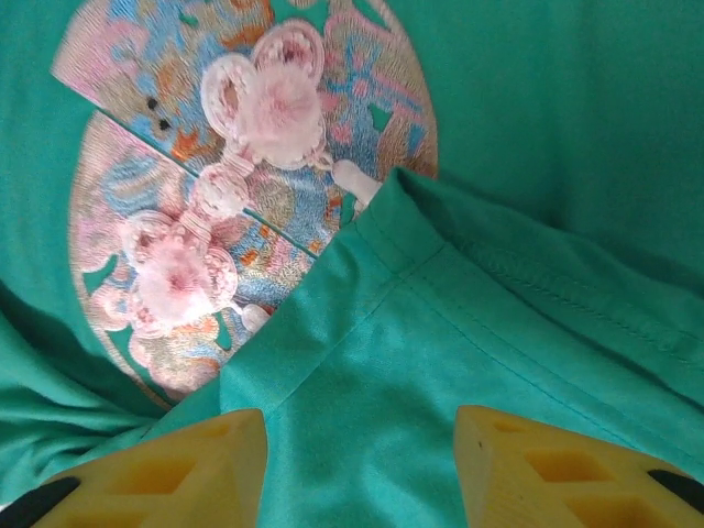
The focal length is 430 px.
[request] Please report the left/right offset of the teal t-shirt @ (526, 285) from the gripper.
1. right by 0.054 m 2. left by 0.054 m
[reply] 1
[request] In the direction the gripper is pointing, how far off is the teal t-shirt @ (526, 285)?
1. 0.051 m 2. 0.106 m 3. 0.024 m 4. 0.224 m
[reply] 1
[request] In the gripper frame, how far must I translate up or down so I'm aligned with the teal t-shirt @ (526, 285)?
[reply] up by 0.008 m
